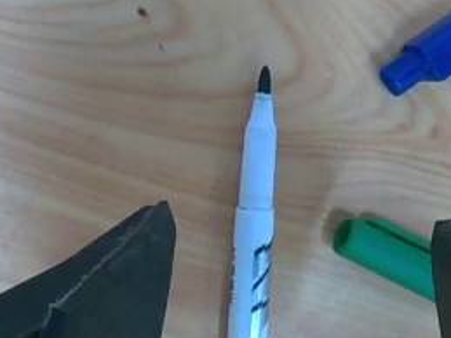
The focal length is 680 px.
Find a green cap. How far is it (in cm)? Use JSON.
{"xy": [394, 253], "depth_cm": 18.3}
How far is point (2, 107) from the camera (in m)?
0.161
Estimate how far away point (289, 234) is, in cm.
18.4
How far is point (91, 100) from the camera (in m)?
0.166
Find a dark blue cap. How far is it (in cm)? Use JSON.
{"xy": [444, 47], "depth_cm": 17.8}
